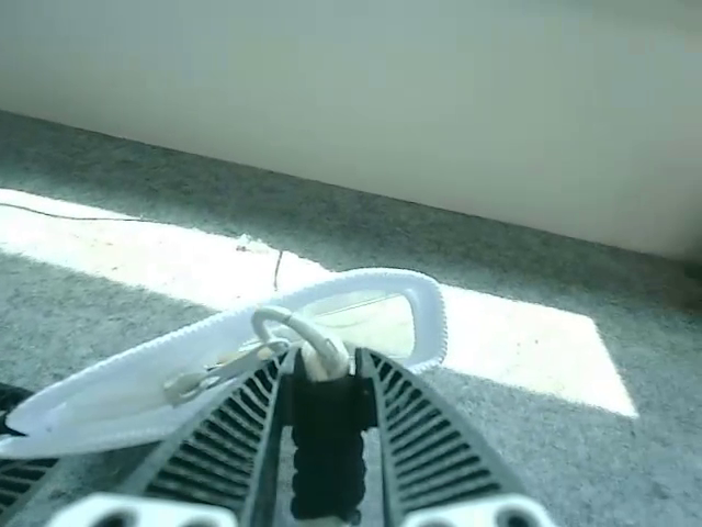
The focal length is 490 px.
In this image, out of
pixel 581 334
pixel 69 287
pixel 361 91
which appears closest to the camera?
pixel 69 287

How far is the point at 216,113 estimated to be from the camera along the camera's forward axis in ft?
1.584

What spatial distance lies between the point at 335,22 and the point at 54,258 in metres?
0.296

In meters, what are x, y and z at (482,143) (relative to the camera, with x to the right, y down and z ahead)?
(0.111, -0.114, 0.465)

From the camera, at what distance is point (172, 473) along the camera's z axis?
7.9 centimetres

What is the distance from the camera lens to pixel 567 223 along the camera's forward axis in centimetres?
50.5

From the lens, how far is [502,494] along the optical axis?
0.253 feet

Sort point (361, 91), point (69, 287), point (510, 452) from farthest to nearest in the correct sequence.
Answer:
point (361, 91) → point (69, 287) → point (510, 452)

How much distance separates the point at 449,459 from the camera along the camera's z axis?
0.085 metres

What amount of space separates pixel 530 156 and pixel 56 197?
0.437 m

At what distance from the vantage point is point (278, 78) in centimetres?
45.2

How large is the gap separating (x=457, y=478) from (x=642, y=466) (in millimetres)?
305

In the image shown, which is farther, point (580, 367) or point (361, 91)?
point (361, 91)

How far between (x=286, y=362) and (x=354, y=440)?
2.4 centimetres

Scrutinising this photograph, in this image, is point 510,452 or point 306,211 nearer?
point 510,452

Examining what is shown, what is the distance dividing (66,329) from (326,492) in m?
0.297

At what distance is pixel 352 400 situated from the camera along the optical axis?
0.117 meters

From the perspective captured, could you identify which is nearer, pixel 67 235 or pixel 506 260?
pixel 67 235

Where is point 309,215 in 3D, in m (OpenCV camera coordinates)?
(-0.053, -0.048, 0.487)

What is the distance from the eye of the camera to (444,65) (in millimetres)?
425

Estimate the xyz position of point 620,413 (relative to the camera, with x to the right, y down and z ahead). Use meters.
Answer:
(0.181, 0.105, 0.351)

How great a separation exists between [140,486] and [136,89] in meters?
0.484

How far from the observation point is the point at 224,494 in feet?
0.262
